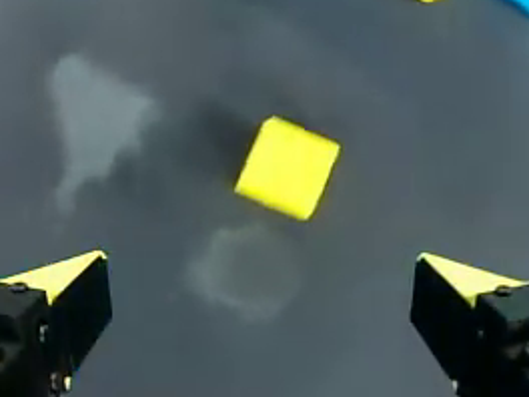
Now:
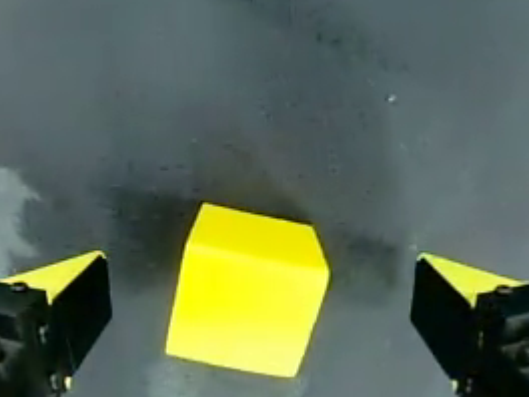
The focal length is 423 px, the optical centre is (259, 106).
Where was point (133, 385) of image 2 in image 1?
[177, 257]
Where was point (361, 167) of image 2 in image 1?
[354, 125]
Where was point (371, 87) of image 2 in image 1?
[364, 83]
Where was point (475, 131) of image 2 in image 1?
[422, 120]
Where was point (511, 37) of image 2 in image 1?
[449, 73]
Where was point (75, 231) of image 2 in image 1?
[177, 132]
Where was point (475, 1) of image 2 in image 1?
[428, 50]
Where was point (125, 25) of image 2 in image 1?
[239, 25]
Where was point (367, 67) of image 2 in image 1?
[363, 73]
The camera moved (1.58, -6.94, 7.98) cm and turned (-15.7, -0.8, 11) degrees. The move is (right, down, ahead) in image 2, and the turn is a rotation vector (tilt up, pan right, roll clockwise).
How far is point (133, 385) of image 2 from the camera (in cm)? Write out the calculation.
Same point in image 1: (177, 257)
Lens distortion: too large to triangulate
Depth by eye ≈ 11.2 cm
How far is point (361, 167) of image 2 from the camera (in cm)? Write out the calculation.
Same point in image 1: (354, 125)
Lens distortion: small
Corrected for the turn = (354, 125) rotated by (15.7, 0.8, -11) degrees = (354, -12)
Shift in y = -12 - 167 = -179 px
Pixels from centre = -12 - 106 = -118 px
Depth = (focal length · move down - pixels from centre · move ahead) / shift = (423 · (-6.94) - (-118) · 7.98) / (-179) = (-2935.62 - (-941.64)) / (-179) = -1993.98 / (-179) = 11.1 cm
